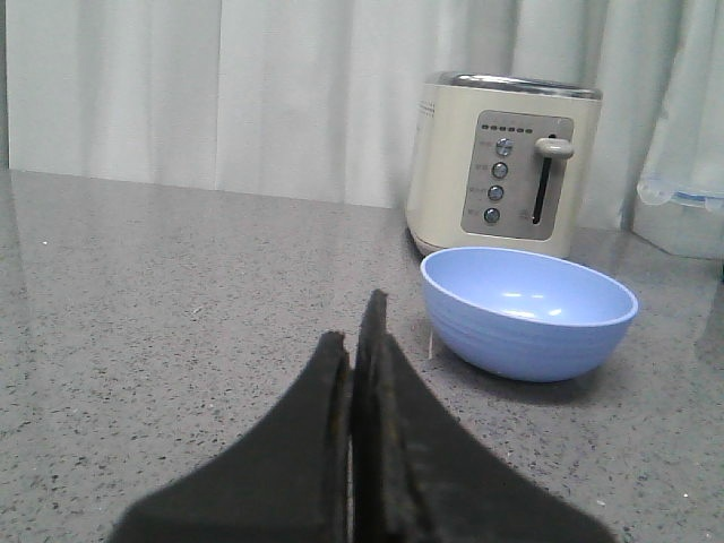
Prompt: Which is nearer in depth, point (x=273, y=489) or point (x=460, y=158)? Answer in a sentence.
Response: I'd say point (x=273, y=489).

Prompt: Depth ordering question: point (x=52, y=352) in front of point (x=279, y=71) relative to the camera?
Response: yes

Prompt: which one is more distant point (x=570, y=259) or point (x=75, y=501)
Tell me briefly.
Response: Point (x=570, y=259), by depth.

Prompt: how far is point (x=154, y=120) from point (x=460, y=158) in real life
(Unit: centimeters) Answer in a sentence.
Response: The distance is about 45.1 cm.

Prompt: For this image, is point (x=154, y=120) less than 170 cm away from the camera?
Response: yes

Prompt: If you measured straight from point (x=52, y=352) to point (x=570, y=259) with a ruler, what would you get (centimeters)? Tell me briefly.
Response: Estimated: 50.2 cm.

